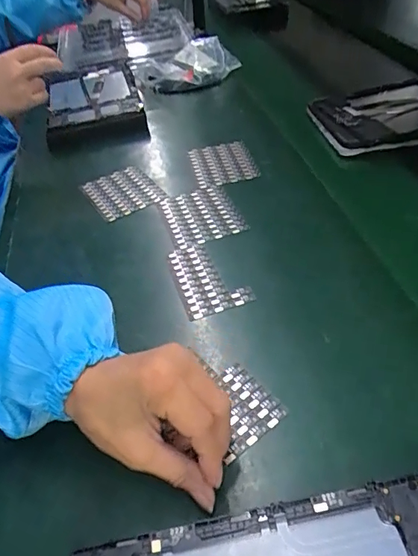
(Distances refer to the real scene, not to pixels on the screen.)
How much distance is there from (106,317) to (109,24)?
88.4 centimetres

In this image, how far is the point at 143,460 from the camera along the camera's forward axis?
270 mm

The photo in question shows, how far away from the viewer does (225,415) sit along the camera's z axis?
0.910 feet

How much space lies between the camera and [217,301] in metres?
0.411

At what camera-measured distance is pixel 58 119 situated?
0.696 metres

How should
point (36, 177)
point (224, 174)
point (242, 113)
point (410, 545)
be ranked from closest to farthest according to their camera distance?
point (410, 545) → point (224, 174) → point (36, 177) → point (242, 113)

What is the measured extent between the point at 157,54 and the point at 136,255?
2.187 feet

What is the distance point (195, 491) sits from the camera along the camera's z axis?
0.273m

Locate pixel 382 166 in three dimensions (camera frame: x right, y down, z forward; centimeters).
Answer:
(23.3, -15.0, 59.6)

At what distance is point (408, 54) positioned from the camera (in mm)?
1026

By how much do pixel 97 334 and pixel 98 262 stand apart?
0.543 feet

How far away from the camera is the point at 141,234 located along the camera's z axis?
1.663 feet

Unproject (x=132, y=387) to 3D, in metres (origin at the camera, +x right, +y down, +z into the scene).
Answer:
(-0.045, 0.064, 0.259)

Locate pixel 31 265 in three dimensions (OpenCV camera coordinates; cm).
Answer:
(-20.0, -1.4, 50.1)

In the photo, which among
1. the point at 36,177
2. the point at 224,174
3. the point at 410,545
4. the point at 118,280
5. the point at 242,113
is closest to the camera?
the point at 410,545

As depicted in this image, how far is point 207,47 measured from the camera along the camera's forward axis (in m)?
0.885

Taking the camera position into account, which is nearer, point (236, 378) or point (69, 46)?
point (236, 378)

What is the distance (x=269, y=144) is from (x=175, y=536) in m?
0.635

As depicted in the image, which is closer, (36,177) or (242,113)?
(36,177)

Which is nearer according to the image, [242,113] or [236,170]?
[236,170]

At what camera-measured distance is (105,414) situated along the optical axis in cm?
27.0

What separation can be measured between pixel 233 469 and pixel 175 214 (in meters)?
0.305

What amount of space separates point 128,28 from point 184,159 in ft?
1.665
